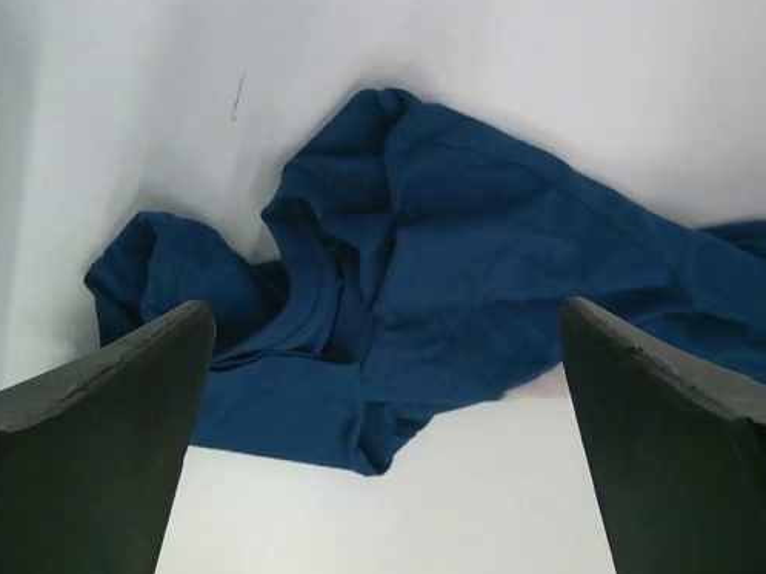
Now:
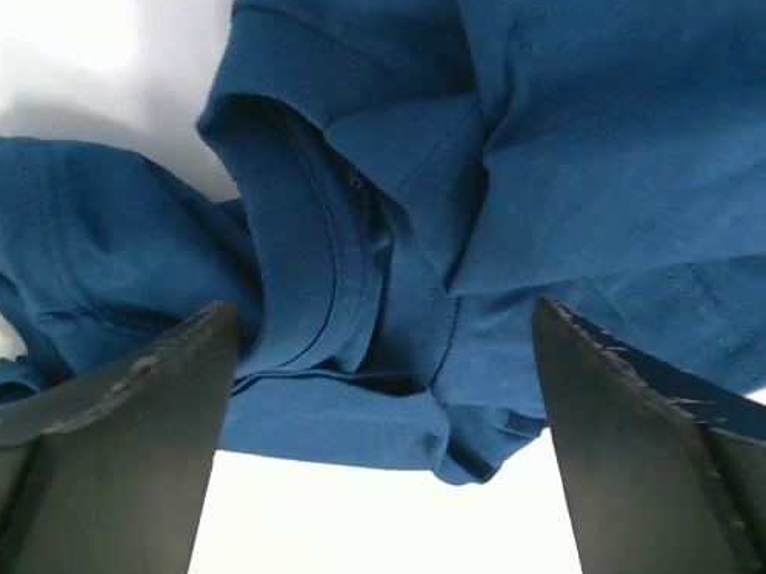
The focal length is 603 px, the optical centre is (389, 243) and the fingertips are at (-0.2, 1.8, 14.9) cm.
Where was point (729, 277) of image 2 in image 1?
[506, 318]
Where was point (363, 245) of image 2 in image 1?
[332, 282]
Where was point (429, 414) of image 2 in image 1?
[357, 387]
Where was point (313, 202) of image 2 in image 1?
[311, 255]
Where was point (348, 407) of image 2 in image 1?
[311, 377]
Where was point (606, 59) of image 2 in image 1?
[443, 200]
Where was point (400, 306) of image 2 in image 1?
[343, 323]
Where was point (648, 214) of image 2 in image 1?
[463, 267]
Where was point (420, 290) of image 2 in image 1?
[355, 314]
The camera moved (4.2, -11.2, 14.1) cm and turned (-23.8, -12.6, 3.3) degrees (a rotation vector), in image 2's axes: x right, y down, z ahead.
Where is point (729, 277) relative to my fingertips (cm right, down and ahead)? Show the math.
Match in image 1: (506, 318)
Lens distortion: small
Without the rotation = (506, 318) rotated by (23.8, 12.6, -3.3) degrees = (659, 45)
Disparity in y = 45 - 277 = -232 px
Pixels from centre = 45 - 243 = -198 px
Depth = (focal length · move down - pixels from centre · move ahead) / disparity = (603 · (-11.2) - (-198) · 14.1) / (-232) = (-6753.6 - (-2791.8)) / (-232) = -3961.8 / (-232) = 17.1 cm
Right of the camera = (x - centre x) · depth / focal length = (729 - 389) · 17.1 / 603 = 9.6 cm
Down from the camera = (y - centre y) · depth / focal length = (277 - 243) · 17.1 / 603 = 1.0 cm
Offset = (right, down, depth) - fingertips = (9.6, 1.0, 17.1) - (-0.2, 1.8, 14.9) = (9.8, -0.8, 2.2) cm
If I closed now, would that point be between the fingertips? no
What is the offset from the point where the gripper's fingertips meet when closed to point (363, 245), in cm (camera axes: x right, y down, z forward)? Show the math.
Match in image 1: (332, 282)
Lens distortion: small
Without the rotation = (332, 282) rotated by (23.8, 12.6, -3.3) degrees = (463, 21)
Disparity in y = 21 - 245 = -224 px
Pixels from centre = 21 - 243 = -222 px
Depth = (focal length · move down - pixels from centre · move ahead) / disparity = (603 · (-11.2) - (-222) · 14.1) / (-224) = (-6753.6 - (-3130.2)) / (-224) = -3623.4 / (-224) = 16.2 cm
Right of the camera = (x - centre x) · depth / focal length = (363 - 389) · 16.2 / 603 = -0.7 cm
Down from the camera = (y - centre y) · depth / focal length = (245 - 243) · 16.2 / 603 = 0.1 cm
Offset = (right, down, depth) - fingertips = (-0.7, 0.1, 16.2) - (-0.2, 1.8, 14.9) = (-0.5, -1.7, 1.3) cm
If I closed now, would that point be between the fingertips? no
